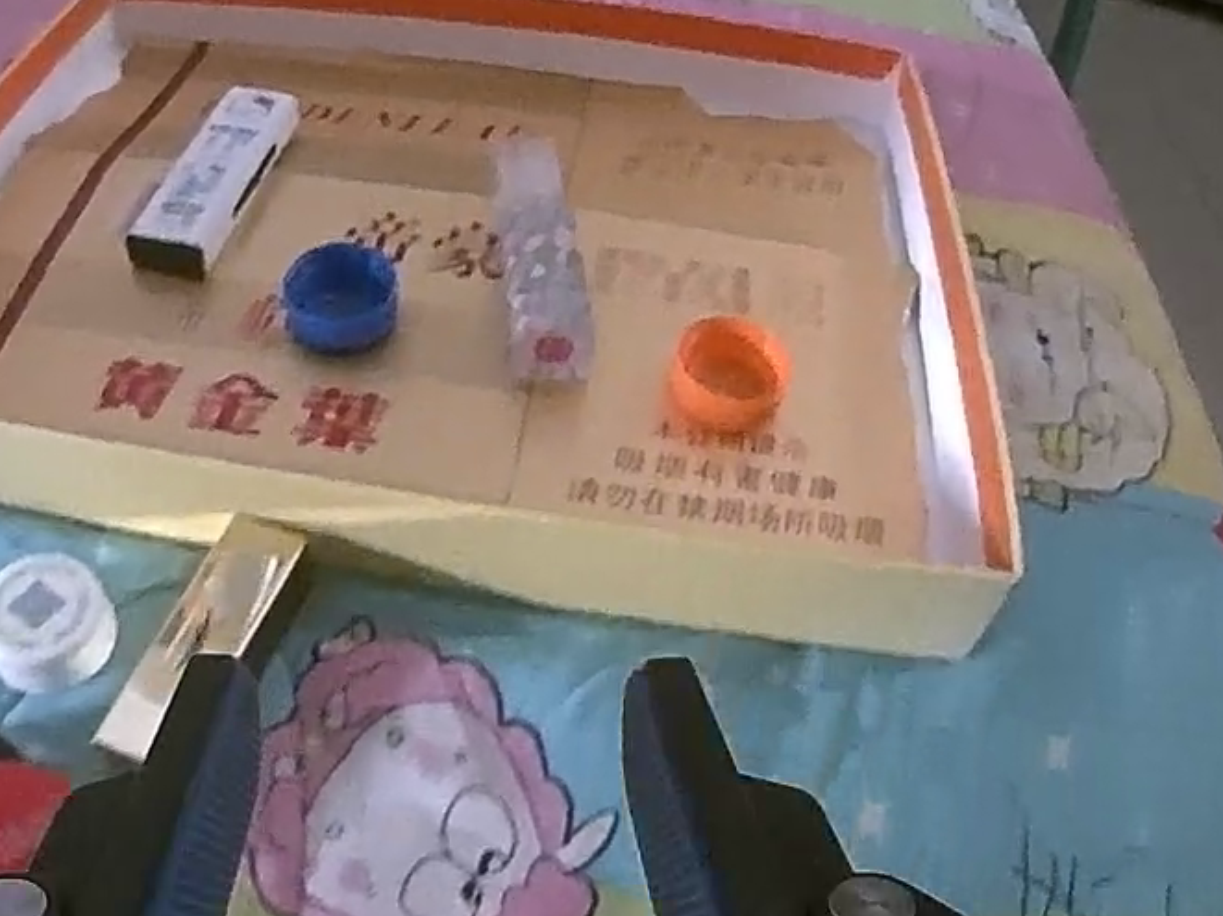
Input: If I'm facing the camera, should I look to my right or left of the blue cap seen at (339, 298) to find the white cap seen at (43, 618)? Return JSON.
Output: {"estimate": "right"}
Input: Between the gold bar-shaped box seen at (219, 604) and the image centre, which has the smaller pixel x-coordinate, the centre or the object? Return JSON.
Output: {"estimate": "the object"}
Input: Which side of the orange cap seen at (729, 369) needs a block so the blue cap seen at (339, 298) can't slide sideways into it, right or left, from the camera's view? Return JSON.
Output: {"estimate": "left"}
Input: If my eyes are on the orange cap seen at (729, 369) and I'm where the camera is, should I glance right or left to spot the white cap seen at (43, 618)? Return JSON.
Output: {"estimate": "left"}
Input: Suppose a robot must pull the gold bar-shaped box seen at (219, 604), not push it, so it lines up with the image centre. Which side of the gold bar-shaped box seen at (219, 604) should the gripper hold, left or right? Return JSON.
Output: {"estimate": "right"}
